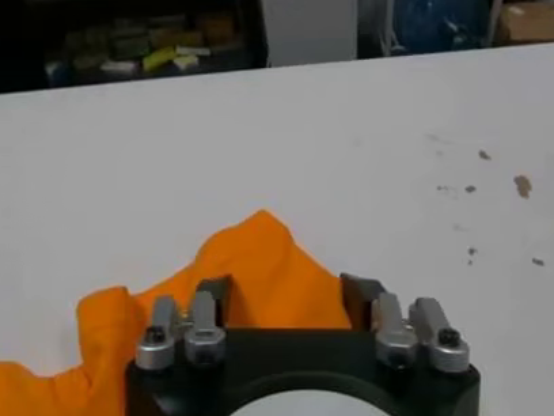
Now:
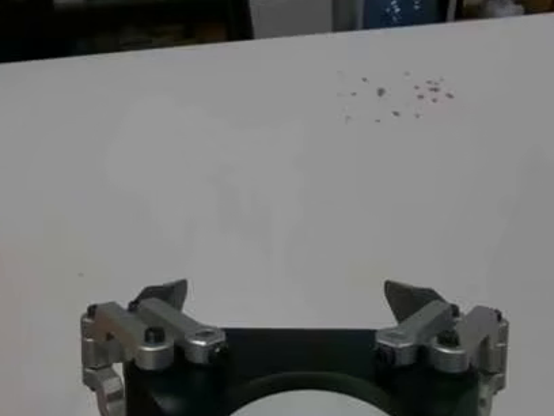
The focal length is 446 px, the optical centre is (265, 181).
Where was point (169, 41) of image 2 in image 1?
[168, 34]
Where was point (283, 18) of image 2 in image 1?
[299, 7]
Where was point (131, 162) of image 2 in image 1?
[57, 345]
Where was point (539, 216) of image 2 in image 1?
out of view
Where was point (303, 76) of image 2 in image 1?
[371, 145]
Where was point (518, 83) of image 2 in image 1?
out of view
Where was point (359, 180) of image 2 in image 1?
out of view
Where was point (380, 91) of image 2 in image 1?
[524, 185]
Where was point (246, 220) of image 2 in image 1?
out of view
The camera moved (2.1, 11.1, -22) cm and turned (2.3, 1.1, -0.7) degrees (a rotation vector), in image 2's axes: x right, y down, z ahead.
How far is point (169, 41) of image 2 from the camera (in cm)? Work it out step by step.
Same point in image 1: (168, 34)
Lens distortion: small
Corrected for the turn = (168, 34) rotated by (-2.3, -1.1, 0.7) degrees = (162, 52)
Disparity in y = 52 − 41 = 11 px
Pixels from centre = 52 − 181 = -129 px
Depth = (focal length × move down − pixels from centre × move ahead) ÷ disparity = (446 × 11.1 − (-129) × (-22)) ÷ 11 = (4950.6 − 2838) ÷ 11 = 2112.6 ÷ 11 = 192.1 cm
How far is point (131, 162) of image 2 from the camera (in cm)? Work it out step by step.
Same point in image 1: (57, 345)
Lens distortion: small
Corrected for the turn = (57, 345) rotated by (-2.3, -1.1, 0.7) degrees = (41, 365)
Disparity in y = 365 − 162 = 203 px
Pixels from centre = 365 − 181 = 184 px
Depth = (focal length × move down − pixels from centre × move ahead) ÷ disparity = (446 × 11.1 − 184 × (-22)) ÷ 203 = (4950.6 − (-4048)) ÷ 203 = 8998.6 ÷ 203 = 44.3 cm
